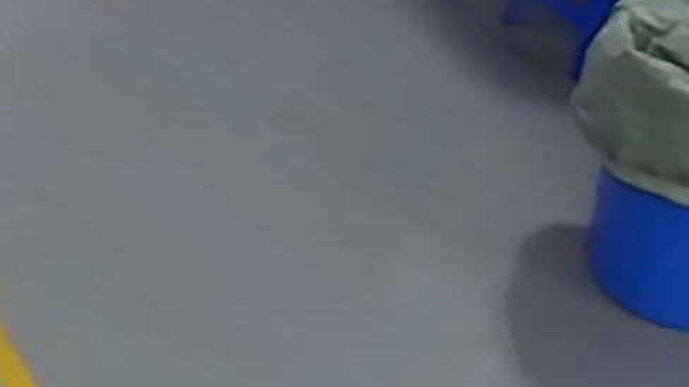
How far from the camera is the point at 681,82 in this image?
1.505 m

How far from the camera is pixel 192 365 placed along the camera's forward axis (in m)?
1.442

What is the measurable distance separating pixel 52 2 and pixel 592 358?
120.3 centimetres

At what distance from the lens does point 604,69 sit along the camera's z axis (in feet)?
5.148

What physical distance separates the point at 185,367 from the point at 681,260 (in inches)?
32.71

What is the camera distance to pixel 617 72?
5.018ft

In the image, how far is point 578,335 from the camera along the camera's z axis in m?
1.670

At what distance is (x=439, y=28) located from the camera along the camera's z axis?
7.859 ft

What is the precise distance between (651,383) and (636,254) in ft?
0.742

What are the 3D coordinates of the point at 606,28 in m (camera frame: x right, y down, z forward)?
(0.378, -0.237, 1.619)

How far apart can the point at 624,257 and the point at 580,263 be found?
73mm

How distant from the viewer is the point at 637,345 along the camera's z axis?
1.687m

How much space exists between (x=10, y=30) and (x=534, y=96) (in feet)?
3.512

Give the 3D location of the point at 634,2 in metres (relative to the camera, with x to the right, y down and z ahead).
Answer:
(0.425, -0.280, 1.645)

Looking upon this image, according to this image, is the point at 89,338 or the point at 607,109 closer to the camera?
the point at 89,338

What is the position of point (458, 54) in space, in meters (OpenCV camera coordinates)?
(0.241, -0.295, 2.389)

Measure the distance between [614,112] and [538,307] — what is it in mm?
326

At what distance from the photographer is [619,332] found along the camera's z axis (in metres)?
1.698

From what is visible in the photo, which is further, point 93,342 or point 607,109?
point 607,109

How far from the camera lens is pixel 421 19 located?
240.7cm
